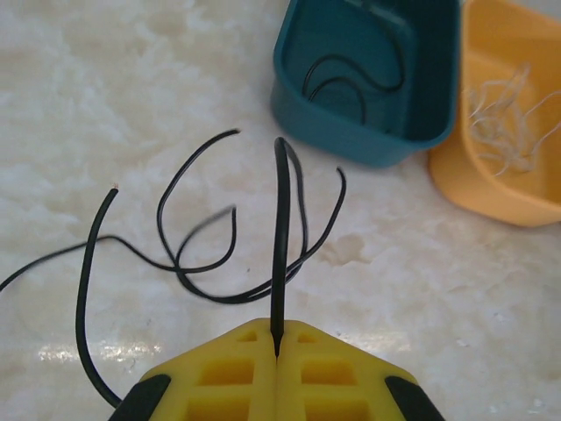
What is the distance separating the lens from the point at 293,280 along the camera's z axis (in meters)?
0.280

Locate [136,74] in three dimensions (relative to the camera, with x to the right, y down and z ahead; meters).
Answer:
(-0.125, -0.126, 0.310)

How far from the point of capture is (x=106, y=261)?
0.826 ft

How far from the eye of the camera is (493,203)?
30.5cm

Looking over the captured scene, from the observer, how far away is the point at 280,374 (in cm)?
6.5

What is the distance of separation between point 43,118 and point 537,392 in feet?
1.565

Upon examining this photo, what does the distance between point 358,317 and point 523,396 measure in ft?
0.533

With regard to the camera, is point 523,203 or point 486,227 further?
point 486,227

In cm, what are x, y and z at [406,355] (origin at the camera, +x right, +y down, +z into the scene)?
(10.8, 11.7, 28.1)

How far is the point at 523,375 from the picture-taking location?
0.982 ft

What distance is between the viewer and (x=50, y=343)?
0.744 ft

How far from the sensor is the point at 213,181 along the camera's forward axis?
292mm

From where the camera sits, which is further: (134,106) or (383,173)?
(383,173)

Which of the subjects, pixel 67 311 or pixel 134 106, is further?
pixel 134 106

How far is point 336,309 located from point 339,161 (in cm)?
13.6

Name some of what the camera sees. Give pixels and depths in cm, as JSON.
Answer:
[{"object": "marble table", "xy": [105, 105], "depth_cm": 29.3}, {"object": "teal bin", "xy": [351, 140], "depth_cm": 28.5}]

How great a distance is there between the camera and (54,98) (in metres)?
0.284

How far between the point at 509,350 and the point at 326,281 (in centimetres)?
18.0
